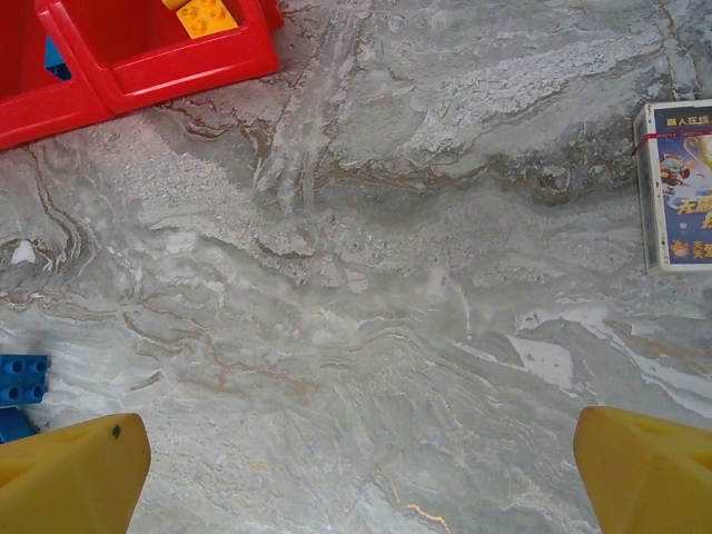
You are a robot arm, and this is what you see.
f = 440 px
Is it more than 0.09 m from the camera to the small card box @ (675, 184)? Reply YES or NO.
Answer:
YES
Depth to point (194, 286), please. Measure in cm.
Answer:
28.1 cm
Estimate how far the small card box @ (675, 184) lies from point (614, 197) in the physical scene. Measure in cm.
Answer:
2.8 cm
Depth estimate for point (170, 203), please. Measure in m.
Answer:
0.300 m
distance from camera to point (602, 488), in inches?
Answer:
3.3 in
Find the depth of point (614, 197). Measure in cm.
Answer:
23.4 cm
